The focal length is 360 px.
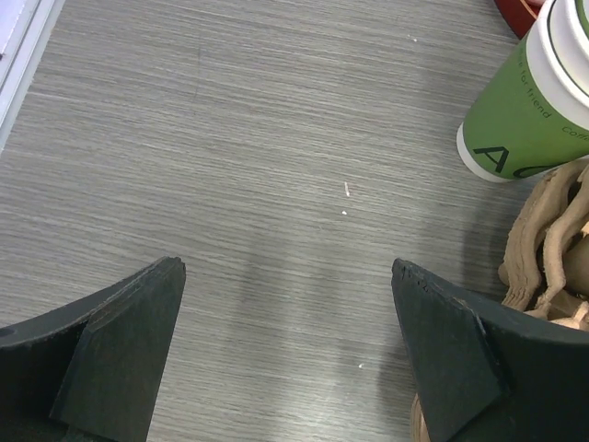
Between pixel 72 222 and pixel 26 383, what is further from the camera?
pixel 72 222

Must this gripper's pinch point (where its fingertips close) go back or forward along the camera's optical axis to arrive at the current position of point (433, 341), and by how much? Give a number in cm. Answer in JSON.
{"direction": "back", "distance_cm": 4.1}

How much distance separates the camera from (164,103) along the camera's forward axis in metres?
0.266

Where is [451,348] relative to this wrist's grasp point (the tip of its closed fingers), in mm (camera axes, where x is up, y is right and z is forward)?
(-15, 45, -53)

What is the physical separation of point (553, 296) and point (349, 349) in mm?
117

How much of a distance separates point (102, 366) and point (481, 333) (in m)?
0.089

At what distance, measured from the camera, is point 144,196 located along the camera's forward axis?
248mm

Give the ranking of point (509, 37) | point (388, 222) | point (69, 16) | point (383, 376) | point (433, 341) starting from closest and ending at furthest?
point (433, 341), point (383, 376), point (388, 222), point (69, 16), point (509, 37)

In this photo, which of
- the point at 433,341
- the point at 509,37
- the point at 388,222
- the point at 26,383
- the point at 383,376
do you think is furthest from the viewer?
the point at 509,37

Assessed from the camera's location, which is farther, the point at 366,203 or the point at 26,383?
the point at 366,203

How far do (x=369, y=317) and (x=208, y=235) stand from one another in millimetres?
120

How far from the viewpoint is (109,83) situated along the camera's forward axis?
267mm

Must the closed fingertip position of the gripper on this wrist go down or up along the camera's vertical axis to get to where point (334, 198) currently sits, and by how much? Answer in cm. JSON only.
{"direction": "up", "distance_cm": 3.6}

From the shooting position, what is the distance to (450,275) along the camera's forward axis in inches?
9.75

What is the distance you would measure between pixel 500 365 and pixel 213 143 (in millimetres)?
229

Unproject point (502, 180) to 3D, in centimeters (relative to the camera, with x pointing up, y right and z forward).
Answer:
(3.1, 15.1, 26.2)

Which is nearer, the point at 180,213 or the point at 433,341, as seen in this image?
the point at 433,341

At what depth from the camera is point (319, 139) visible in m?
0.266

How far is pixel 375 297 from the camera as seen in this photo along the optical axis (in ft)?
0.789

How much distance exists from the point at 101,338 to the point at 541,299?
0.194m

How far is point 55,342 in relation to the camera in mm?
70

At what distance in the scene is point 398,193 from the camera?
0.260m

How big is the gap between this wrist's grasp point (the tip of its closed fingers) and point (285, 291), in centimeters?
9.3

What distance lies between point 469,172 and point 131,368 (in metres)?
0.255

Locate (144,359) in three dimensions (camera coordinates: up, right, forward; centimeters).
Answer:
(-4.2, -4.6, 11.1)

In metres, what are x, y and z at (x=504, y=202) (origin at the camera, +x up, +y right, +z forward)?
(0.015, 0.154, 0.263)

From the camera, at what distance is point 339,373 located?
227mm
